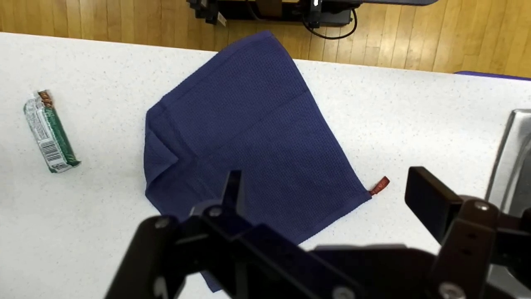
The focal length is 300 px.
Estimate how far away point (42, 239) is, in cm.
57.0
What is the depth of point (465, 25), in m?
1.204
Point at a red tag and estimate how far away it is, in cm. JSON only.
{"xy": [379, 186], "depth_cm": 51.4}
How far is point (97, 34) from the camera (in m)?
1.333
